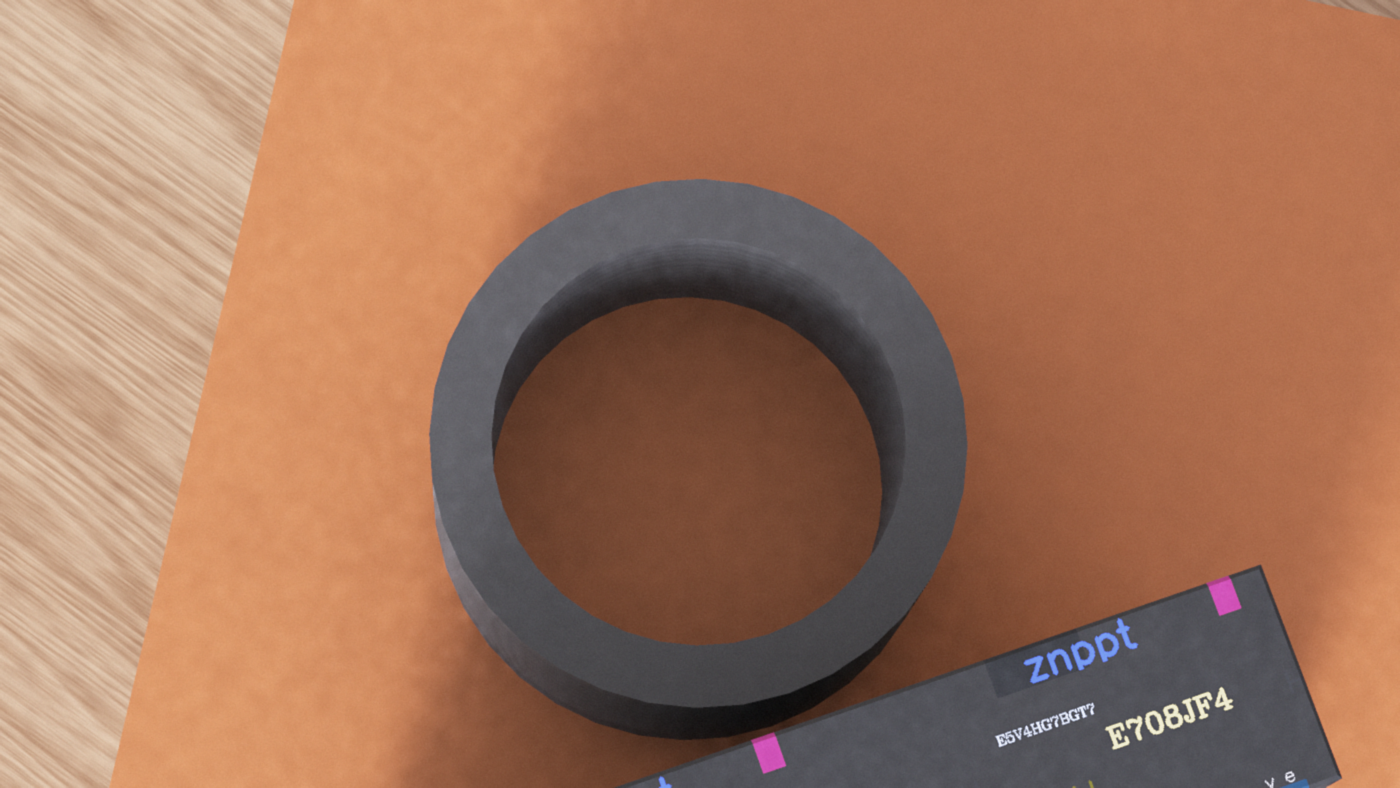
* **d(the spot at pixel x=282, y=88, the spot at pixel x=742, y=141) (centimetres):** 9
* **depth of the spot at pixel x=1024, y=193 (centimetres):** 82
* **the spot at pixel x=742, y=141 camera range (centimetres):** 82
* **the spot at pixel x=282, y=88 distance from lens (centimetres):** 81
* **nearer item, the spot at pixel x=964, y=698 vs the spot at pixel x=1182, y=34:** spot at pixel x=964, y=698
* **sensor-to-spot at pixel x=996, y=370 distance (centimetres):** 81
